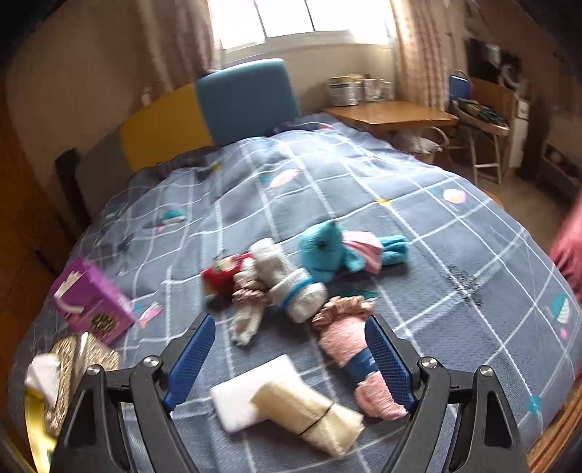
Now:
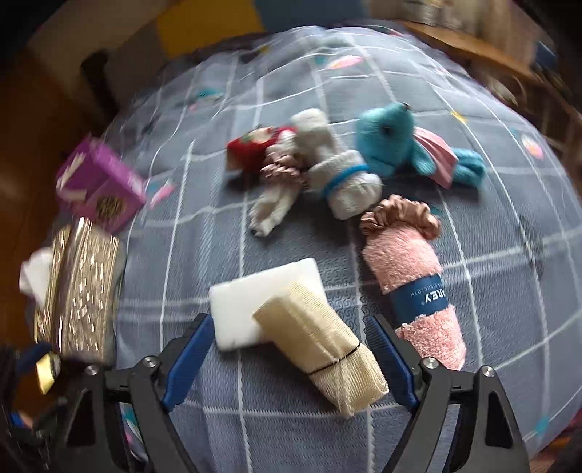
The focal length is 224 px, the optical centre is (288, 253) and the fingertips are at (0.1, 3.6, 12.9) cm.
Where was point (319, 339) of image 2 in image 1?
[302, 406]
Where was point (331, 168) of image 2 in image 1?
[285, 287]
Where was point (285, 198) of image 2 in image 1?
[255, 314]
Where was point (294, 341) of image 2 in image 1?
[284, 413]
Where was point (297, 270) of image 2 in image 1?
[275, 365]
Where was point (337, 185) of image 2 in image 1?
[291, 299]
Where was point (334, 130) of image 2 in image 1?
[283, 252]
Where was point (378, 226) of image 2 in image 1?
[326, 322]
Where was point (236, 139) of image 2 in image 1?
[209, 269]
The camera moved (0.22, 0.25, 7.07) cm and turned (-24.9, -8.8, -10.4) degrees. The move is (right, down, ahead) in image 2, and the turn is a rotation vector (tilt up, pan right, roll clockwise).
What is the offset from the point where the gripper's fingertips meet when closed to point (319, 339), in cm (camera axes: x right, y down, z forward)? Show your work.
Same point in image 1: (302, 406)
Lens distortion: too large to triangulate
Estimated depth ≈ 13.2 cm
Right of the camera ≈ 1.9 cm
Down from the camera ≈ 5.4 cm
From the fingertips = (right, down, depth) − fingertips = (1.9, 5.4, 13.2) − (0.1, 3.6, 12.9) = (1.8, 1.8, 0.3) cm
Between the fingers? maybe
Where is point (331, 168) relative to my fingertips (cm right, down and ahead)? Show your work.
Same point in image 1: (285, 287)
Lens distortion: too large to triangulate
Estimated depth ≈ 17.8 cm
Right of the camera ≈ 3.6 cm
Down from the camera ≈ -7.2 cm
From the fingertips = (right, down, depth) − fingertips = (3.6, -7.2, 17.8) − (0.1, 3.6, 12.9) = (3.5, -10.8, 4.9) cm
Between the fingers? no
